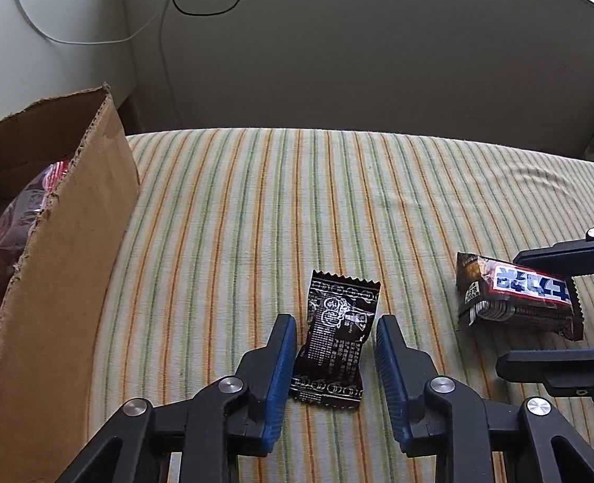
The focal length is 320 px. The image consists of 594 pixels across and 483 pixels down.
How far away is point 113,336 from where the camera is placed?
121 millimetres

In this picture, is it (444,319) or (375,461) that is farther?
(444,319)

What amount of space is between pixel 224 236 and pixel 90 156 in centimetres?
7.3

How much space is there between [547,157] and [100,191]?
31.0 centimetres

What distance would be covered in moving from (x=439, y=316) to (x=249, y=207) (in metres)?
0.106

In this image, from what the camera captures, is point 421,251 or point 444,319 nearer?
point 444,319

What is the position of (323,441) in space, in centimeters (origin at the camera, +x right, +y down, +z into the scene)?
(0.8, 7.2, 10.0)

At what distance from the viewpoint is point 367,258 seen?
14.7 centimetres

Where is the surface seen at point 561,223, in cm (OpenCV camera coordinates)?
(17.5, -1.3, 16.3)

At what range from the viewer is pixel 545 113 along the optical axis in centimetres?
53.9

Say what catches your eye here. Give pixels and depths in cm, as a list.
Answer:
- bar (517, 294): 11.1 cm
- striped table (291, 186): 17.3 cm
- small black snack packet (335, 339): 11.3 cm
- open cardboard box (65, 259): 9.3 cm

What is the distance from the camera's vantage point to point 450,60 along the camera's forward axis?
0.480m

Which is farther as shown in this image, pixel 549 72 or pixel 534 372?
pixel 549 72

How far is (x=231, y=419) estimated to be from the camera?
0.072 meters

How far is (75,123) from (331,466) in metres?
0.201

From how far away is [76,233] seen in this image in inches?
4.01

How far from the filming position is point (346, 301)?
4.72 inches

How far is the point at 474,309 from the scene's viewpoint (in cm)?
11.7
